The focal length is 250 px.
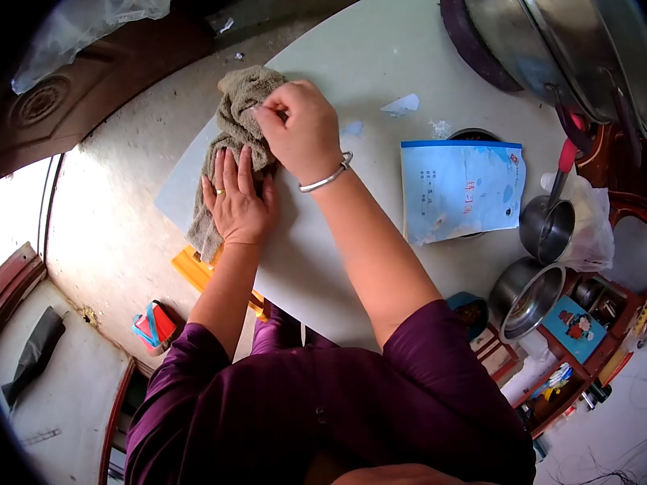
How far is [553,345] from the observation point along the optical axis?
131.6 centimetres

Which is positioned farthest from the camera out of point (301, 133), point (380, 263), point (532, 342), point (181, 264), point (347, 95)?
point (532, 342)

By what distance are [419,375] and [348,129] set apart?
336 millimetres

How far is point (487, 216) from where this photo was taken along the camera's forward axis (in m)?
0.381

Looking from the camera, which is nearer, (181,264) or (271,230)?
(271,230)

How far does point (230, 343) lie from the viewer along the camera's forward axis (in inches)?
11.89

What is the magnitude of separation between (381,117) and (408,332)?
305 millimetres

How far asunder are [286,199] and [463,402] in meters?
0.351

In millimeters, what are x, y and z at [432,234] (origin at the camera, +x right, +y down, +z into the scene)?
(183, -14, 390)

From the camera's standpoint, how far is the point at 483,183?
0.346 m

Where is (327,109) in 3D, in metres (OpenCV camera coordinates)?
(0.001, -0.136, 0.231)

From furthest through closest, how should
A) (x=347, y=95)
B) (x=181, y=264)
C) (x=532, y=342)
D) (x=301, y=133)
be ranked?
(x=532, y=342)
(x=181, y=264)
(x=347, y=95)
(x=301, y=133)

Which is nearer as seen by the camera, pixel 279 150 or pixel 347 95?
pixel 279 150

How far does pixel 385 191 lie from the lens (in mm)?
382

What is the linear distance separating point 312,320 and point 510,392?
2571 millimetres

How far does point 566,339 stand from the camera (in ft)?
3.853

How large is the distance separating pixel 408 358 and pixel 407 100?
361mm

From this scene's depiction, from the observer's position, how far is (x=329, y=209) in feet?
0.849

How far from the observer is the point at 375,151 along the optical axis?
0.360 metres

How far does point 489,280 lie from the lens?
505mm

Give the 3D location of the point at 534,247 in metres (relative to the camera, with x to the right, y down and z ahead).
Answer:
(0.480, 0.006, 0.418)

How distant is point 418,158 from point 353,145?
4.00 inches

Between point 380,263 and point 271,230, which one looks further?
point 271,230
